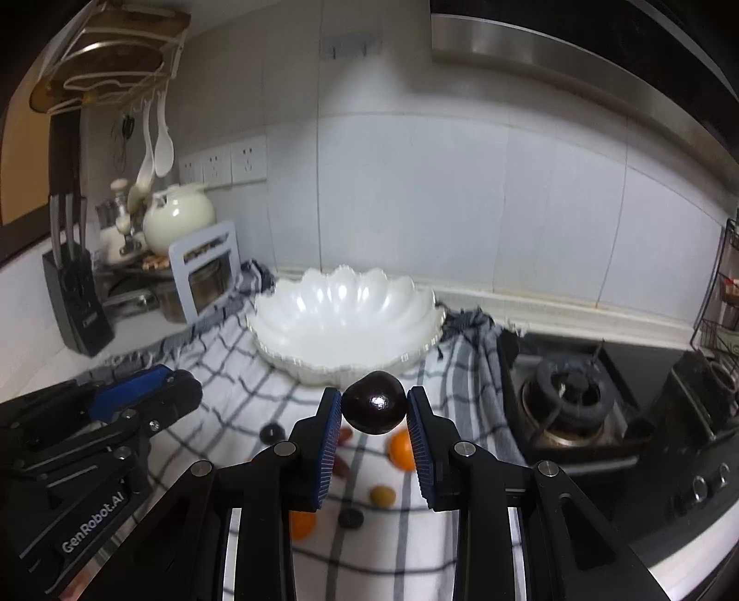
point x=170, y=234 depth - 15.9 inches
depth at point x=171, y=119 - 16.6 inches
distance from camera to point x=465, y=471 - 2.8 inches
distance point x=170, y=234 to point x=579, y=323 - 32.5 inches
